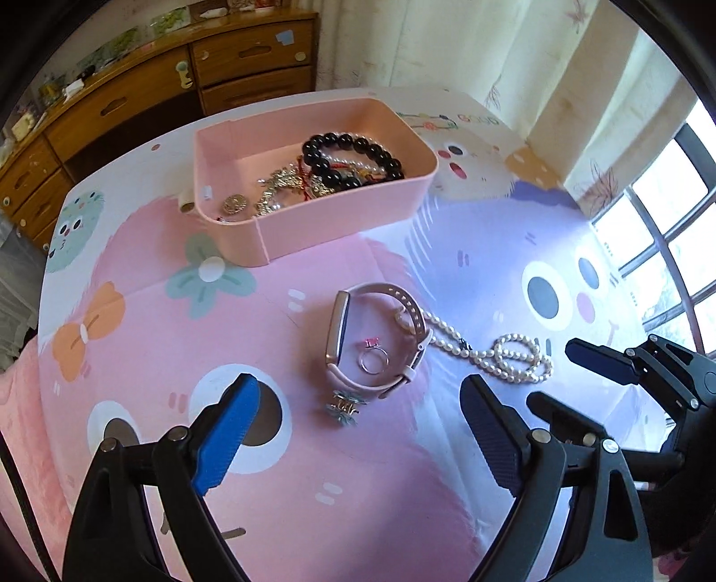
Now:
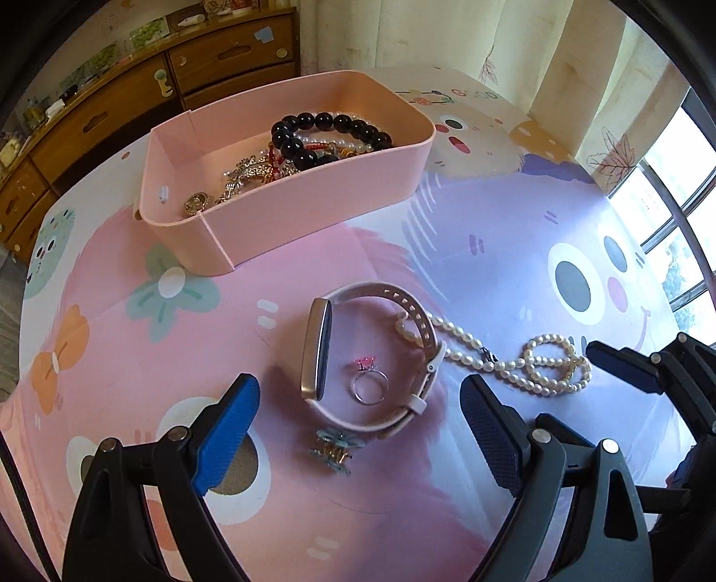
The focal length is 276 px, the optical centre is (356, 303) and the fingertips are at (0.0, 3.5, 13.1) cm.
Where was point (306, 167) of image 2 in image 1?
[333, 187]
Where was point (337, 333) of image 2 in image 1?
[351, 318]
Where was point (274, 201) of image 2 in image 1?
[310, 214]
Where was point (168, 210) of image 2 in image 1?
[210, 207]
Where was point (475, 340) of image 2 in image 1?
[455, 332]
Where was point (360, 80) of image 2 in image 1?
[378, 108]
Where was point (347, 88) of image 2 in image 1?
[366, 114]
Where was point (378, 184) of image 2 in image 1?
[389, 206]
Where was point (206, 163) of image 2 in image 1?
[240, 167]
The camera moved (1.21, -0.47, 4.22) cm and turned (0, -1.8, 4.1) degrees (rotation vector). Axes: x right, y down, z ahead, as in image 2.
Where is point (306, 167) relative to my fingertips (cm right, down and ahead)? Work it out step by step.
Same point in image 1: (333, 187)
Lens distortion: too large to triangulate
Depth by eye ≈ 15.1 cm
Right of the camera ≈ -3.0 cm
Down from the camera ≈ -8.3 cm
Offset = (right, down, depth) − fingertips = (-3.0, -8.3, 15.1) − (0.0, 3.5, 13.1) = (-3.0, -11.8, 2.0) cm
Between the fingers? no
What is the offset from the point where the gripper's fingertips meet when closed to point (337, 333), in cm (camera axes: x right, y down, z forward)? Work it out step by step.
Same point in image 1: (351, 318)
Lens distortion: small
Corrected for the turn = (351, 318) rotated by (0, 1.8, -4.1) degrees = (361, 318)
Parallax in x = 361 − 337 = 24 px
Pixels from centre = 361 − 356 = 5 px
Depth = (focal length × move right − pixels from centre × move ahead) / parallax = (276 × 1.21 − 5 × 4.22) / 24 = (333.96 − 21.1) / 24 = 312.86 / 24 = 13.0 cm
Right of the camera = (x − centre x) × depth / focal length = (337 − 356) × 13.0 / 276 = -0.9 cm
Down from the camera = (y − centre y) × depth / focal length = (333 − 303) × 13.0 / 276 = 1.4 cm
Offset = (right, down, depth) − fingertips = (-0.9, 1.4, 13.0) − (0.0, 3.5, 13.1) = (-0.9, -2.1, -0.1) cm
Between the fingers? no
